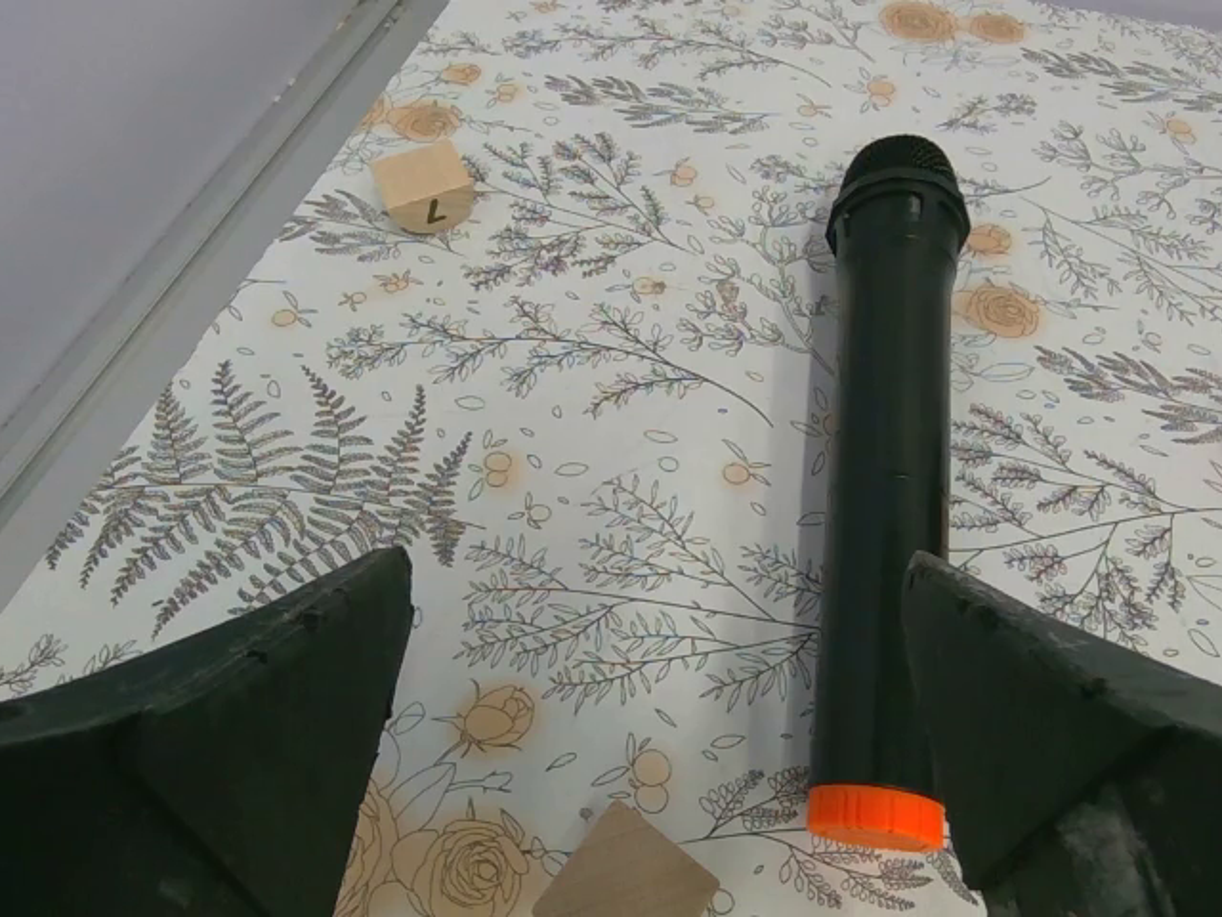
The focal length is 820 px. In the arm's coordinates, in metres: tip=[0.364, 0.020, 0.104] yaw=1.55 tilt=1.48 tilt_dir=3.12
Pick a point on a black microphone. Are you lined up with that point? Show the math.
Black microphone: pixel (888, 476)
Where the gripper would land, going straight down: (642, 728)
Offset right in the picture ≈ 0.070 m
Offset up in the picture ≈ 0.061 m
Picture right, in the arm's axes = (cos(yaw), sin(yaw)) = (cos(1.55), sin(1.55)) = (0.021, 1.000)
Picture up, in the arm's axes = (-sin(yaw), cos(yaw)) = (-1.000, 0.021)
Move = offset right · picture right + offset up · picture up = 0.070 · (0.021, 1.000) + 0.061 · (-1.000, 0.021) = (-0.060, 0.071) m
New position = tip + move = (0.364, 0.020) + (-0.060, 0.071) = (0.304, 0.091) m
Length of the move = √((-0.060)² + 0.071²) = 0.093 m
Lined up (within 0.02 m)? 0.093 ≥ 0.02, so no
